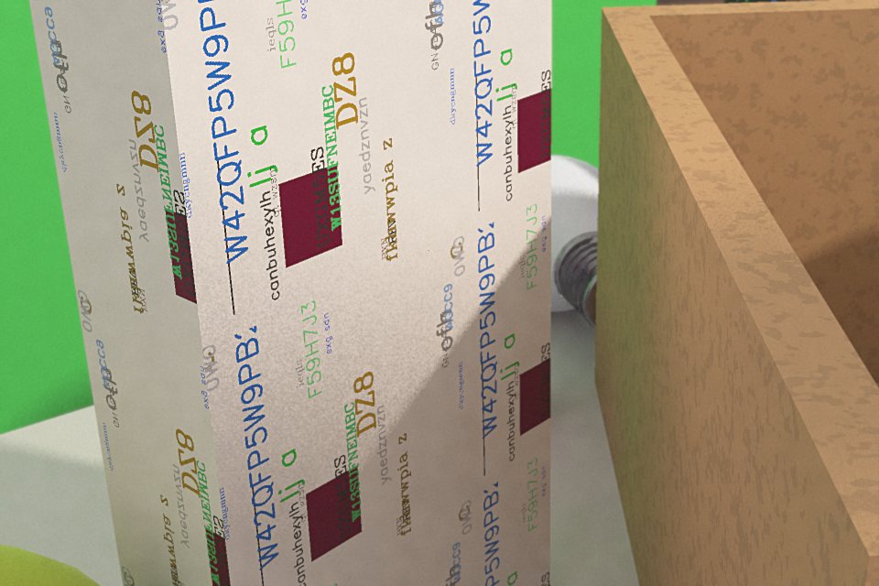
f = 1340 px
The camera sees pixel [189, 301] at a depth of 22.2 cm.
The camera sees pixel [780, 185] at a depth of 38.8 cm.
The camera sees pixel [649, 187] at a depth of 29.5 cm.
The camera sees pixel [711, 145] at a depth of 26.6 cm.
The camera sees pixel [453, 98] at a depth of 25.3 cm.
